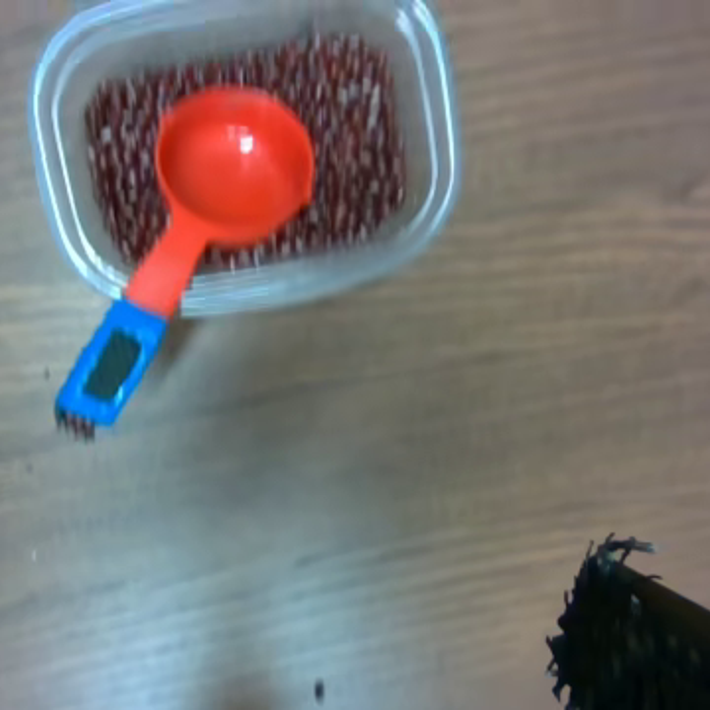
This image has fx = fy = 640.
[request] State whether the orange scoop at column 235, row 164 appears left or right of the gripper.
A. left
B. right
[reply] A
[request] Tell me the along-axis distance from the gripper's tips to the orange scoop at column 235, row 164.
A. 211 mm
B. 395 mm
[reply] A
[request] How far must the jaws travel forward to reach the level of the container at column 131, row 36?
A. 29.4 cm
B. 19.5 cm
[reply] B
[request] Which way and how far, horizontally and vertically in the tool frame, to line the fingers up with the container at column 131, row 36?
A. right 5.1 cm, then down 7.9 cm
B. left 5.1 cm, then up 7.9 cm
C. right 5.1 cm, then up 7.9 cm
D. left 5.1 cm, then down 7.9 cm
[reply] B
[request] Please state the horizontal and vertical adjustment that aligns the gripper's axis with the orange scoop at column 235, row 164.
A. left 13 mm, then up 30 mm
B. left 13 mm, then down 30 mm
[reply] A
